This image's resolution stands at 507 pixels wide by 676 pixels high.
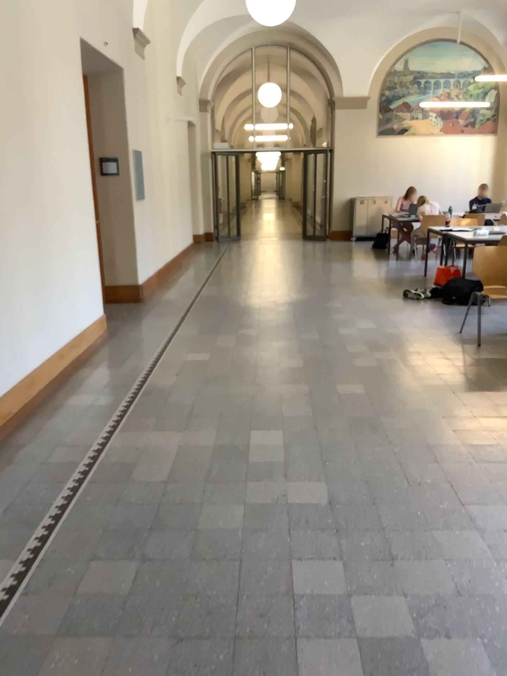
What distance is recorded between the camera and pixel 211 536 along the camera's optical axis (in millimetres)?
2402

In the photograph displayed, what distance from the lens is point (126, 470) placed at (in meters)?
2.97

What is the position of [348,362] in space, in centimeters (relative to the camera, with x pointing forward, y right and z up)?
(463, 78, -25)

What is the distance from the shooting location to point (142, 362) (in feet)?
15.4

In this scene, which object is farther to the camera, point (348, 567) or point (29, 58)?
point (29, 58)

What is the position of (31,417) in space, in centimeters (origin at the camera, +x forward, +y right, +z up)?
(368, -143, -56)

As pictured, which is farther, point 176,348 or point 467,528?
point 176,348

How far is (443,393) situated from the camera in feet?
12.9

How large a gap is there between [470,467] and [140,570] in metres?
1.72

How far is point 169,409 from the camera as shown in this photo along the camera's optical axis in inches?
148

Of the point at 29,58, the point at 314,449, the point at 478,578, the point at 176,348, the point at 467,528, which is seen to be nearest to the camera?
the point at 478,578

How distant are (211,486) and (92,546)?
2.17 feet

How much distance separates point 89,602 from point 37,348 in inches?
89.2

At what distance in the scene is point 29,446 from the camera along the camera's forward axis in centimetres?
327

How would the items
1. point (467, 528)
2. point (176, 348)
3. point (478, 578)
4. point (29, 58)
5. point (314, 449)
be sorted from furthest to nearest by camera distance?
point (176, 348) > point (29, 58) > point (314, 449) > point (467, 528) > point (478, 578)

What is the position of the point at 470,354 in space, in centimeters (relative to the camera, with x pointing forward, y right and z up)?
(478, 183, -20)

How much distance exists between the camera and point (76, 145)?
15.5 ft

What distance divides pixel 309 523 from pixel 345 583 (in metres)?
0.40

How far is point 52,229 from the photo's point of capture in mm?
4238

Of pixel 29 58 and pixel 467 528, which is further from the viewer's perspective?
pixel 29 58

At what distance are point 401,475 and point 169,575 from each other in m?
1.30

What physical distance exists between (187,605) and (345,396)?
7.10 feet

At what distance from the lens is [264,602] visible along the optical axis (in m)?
2.02
